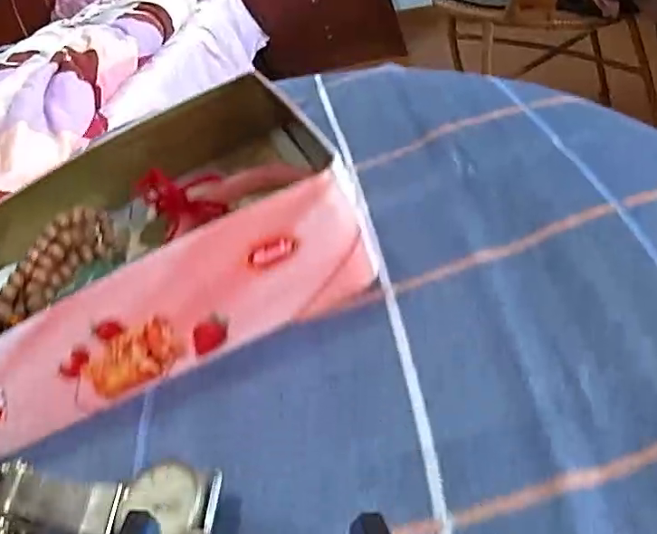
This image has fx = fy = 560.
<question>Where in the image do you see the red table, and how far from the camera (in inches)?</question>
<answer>No red table in this image.</answer>
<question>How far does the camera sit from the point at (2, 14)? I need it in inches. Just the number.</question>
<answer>81.2</answer>
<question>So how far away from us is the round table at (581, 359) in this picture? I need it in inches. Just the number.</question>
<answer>5.8</answer>
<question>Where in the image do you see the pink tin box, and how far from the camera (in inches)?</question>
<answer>(134, 323), 6.9 inches</answer>
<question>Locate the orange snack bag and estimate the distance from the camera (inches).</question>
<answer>Orange snack bag not found.</answer>
